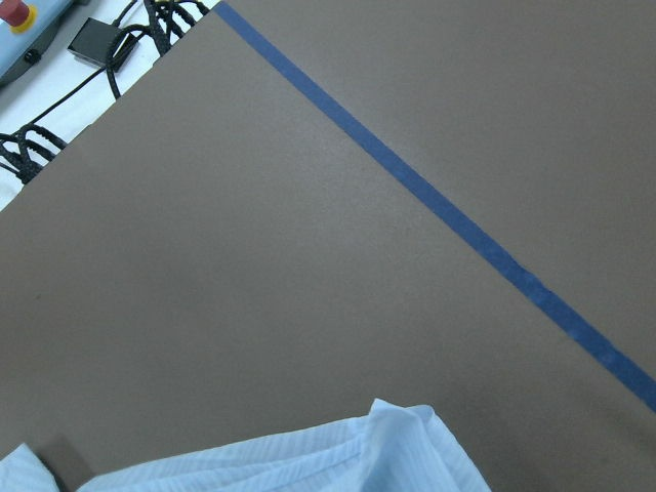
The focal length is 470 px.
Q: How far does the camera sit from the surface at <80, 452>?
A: About 26.1 cm.
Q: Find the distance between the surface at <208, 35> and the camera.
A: About 33.2 cm.
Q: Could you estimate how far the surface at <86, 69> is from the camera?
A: About 51.3 cm.
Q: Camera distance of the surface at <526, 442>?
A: About 20.6 cm.
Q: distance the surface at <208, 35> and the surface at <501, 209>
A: About 23.4 cm.
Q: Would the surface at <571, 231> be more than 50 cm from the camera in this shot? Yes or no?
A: No.
